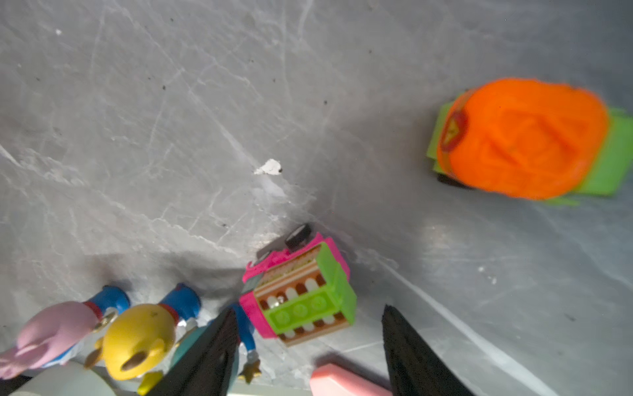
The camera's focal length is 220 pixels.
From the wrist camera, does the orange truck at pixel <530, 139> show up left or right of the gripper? I'm going with right.
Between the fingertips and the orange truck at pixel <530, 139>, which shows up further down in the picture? In the picture, the fingertips appear further down.
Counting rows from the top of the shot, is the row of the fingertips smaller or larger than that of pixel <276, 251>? The row number is larger for the fingertips.
